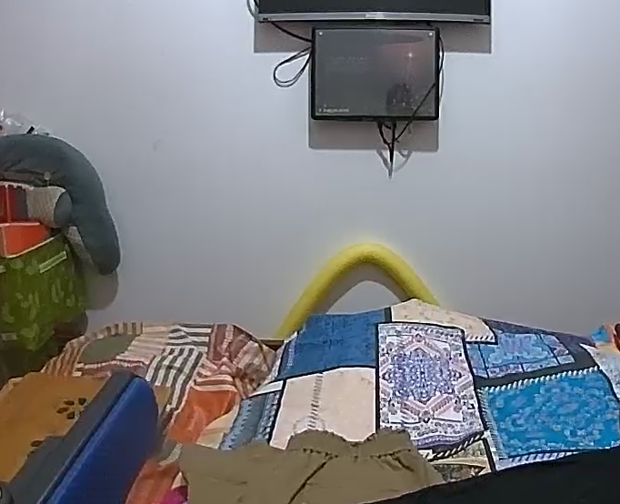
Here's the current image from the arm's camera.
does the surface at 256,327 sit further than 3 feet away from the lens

yes

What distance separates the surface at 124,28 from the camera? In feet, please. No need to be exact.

6 feet

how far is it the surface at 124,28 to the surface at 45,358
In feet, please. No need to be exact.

4 feet

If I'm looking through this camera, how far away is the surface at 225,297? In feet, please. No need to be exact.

6 feet

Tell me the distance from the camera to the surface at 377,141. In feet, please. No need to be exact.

6 feet

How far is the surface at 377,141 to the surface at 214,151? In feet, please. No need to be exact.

2 feet

